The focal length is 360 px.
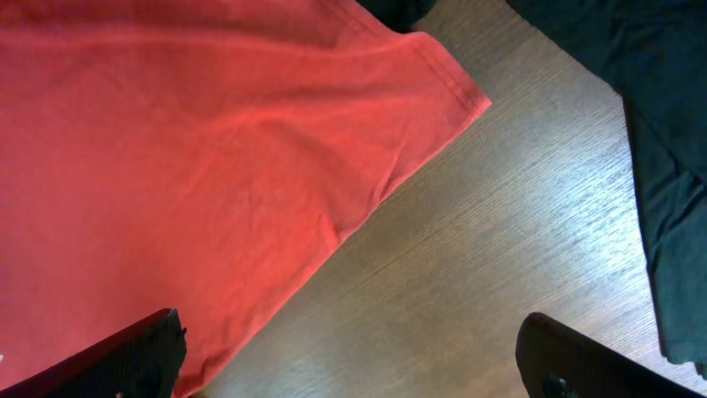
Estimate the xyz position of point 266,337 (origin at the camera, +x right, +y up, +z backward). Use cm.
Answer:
(-8.0, -13.4, -34.2)

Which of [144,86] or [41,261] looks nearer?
[144,86]

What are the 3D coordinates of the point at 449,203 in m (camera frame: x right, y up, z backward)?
(0.078, -0.005, -0.285)

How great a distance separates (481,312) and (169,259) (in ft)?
0.925

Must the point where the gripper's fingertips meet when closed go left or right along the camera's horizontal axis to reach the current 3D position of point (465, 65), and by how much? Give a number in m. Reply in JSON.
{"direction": "right", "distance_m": 0.081}

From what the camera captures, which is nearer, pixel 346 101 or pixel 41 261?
pixel 346 101

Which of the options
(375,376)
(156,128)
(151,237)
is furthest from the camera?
(375,376)

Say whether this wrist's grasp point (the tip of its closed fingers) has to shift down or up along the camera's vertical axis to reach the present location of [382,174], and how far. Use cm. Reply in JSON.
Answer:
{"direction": "up", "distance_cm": 5.3}

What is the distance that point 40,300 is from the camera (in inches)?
13.87

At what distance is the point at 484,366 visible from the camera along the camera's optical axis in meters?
0.333

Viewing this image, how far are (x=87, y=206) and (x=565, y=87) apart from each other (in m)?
0.393

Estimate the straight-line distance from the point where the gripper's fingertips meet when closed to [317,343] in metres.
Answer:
0.267

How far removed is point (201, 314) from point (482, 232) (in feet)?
0.875

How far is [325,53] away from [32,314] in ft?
1.280

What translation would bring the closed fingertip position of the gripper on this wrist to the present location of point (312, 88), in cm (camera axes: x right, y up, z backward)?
(-2.8, 11.5, -16.9)

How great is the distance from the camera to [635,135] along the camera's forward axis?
0.254m

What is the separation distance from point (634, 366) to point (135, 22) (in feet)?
1.070

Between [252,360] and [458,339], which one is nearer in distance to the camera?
[458,339]

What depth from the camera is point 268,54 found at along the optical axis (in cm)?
25.8

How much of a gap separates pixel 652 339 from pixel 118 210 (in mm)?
479

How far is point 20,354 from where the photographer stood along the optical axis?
1.249ft

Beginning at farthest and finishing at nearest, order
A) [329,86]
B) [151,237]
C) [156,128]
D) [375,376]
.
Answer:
[375,376]
[151,237]
[156,128]
[329,86]

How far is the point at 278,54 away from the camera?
0.258 meters

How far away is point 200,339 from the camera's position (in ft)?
1.148

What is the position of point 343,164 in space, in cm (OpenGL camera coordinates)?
(-0.6, 2.6, -27.9)

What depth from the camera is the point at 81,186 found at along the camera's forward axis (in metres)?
0.302

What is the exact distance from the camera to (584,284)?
0.979ft
